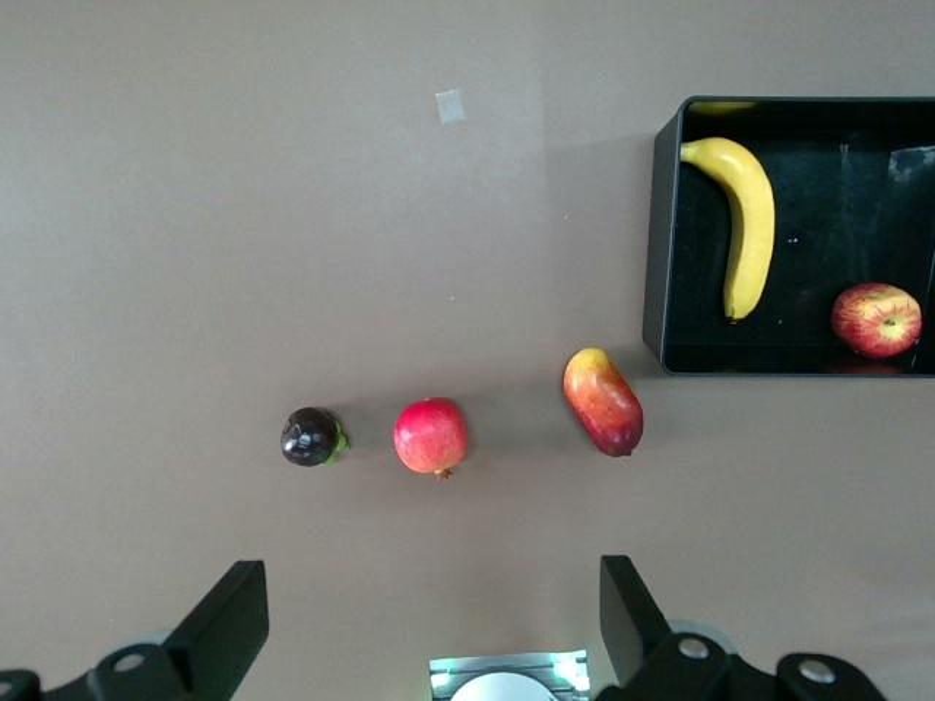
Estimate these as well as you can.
1. camera to the red fruit @ (608, 409) distance pls
Measure in cm. Leave out the unit.
57.2
2. Left or right: which way must the jaws travel to line up with the red fruit @ (608, 409)?
right
